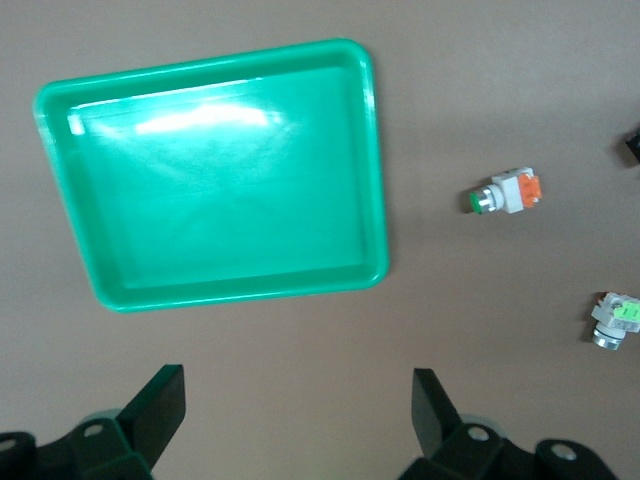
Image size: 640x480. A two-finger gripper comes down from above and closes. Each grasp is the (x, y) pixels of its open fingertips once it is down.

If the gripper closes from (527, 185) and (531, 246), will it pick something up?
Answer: No

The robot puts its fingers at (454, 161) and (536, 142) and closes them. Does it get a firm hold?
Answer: No

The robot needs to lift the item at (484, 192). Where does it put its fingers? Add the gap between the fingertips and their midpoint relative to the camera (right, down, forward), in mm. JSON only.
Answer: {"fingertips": [[493, 165], [503, 217]], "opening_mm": 58, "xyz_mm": [186, -56, 409]}

